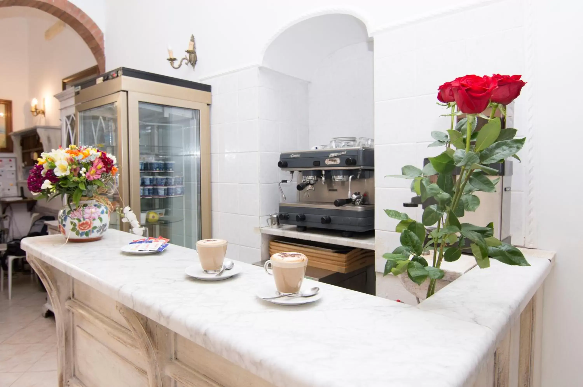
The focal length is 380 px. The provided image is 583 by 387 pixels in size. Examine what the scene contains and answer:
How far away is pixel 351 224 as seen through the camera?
97.7 inches

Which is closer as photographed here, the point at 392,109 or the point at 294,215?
the point at 392,109

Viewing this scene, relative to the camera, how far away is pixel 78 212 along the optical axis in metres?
1.64

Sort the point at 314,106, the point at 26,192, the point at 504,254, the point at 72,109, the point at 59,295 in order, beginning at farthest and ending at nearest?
the point at 26,192
the point at 72,109
the point at 314,106
the point at 59,295
the point at 504,254

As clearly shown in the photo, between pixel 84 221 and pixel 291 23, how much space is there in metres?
1.92

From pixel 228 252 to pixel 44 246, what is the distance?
68.8 inches

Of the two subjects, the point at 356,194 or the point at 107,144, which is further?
the point at 107,144

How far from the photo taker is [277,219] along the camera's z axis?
9.88ft

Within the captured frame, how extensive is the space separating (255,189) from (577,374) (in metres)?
2.19

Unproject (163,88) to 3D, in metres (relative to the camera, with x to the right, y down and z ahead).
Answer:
(-0.99, -0.81, 2.96)

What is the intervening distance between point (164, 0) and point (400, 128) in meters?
2.67

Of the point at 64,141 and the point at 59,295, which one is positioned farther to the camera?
the point at 64,141

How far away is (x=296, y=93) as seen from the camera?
10.9ft

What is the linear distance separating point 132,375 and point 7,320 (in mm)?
3298

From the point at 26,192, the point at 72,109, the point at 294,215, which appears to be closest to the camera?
the point at 294,215

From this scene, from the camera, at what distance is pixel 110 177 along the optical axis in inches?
69.1

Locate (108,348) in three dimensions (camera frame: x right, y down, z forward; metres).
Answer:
(-0.70, 0.59, 1.46)

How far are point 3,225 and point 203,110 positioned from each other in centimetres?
485

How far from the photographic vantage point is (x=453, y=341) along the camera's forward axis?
68 centimetres

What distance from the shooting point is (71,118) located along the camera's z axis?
160 inches

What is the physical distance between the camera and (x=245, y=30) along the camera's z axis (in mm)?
2998

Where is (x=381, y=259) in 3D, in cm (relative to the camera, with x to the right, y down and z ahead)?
(55, 40, 235)

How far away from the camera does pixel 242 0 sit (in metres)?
3.00
